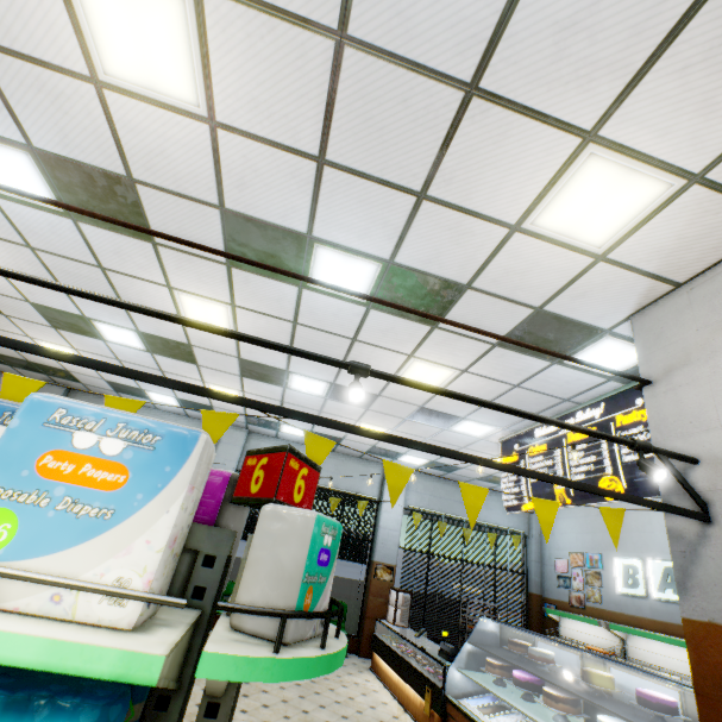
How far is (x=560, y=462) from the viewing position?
247 inches

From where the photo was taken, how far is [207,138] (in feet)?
10.4

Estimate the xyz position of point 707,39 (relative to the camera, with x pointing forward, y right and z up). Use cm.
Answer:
(208, 190, 176)

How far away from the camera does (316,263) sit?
4.29 m

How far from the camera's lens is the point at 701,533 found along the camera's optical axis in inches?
114

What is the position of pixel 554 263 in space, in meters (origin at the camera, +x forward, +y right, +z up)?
(3.66, 1.87, 0.94)

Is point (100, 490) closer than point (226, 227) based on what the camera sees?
Yes

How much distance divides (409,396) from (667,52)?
5.56 meters

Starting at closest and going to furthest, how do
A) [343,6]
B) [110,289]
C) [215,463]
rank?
[343,6] → [110,289] → [215,463]

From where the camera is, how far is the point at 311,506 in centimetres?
166

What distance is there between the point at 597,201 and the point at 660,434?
7.03 feet

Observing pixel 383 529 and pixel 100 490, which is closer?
pixel 100 490

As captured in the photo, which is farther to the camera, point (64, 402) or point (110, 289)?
point (110, 289)

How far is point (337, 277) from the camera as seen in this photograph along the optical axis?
445cm

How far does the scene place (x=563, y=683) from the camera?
4311mm

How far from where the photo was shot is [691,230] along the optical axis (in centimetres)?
309

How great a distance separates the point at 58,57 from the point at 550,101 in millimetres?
3510

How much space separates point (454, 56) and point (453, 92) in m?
0.20

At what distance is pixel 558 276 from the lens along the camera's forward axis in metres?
3.80

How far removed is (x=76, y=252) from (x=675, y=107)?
622cm

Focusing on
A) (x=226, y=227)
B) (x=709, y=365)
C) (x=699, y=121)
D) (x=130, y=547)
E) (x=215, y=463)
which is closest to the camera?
(x=130, y=547)

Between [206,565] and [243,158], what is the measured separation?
124 inches

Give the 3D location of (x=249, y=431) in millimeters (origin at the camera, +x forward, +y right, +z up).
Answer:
(11573, -3389, -2131)
